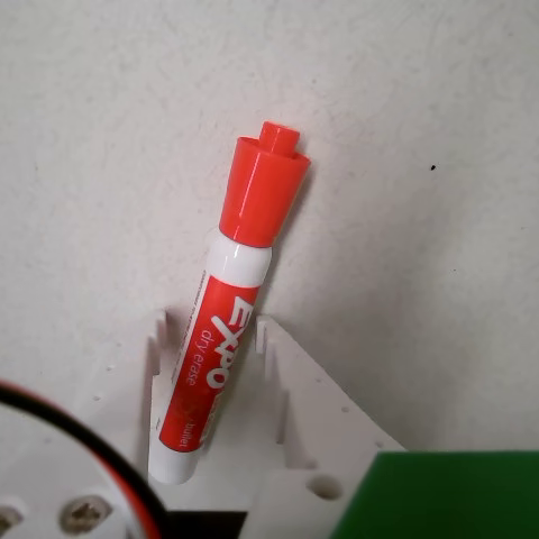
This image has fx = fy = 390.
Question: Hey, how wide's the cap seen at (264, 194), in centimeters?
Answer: 1.9 cm

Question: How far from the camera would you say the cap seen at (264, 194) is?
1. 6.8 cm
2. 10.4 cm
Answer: 2

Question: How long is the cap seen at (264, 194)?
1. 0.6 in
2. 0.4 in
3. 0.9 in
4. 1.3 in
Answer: 4

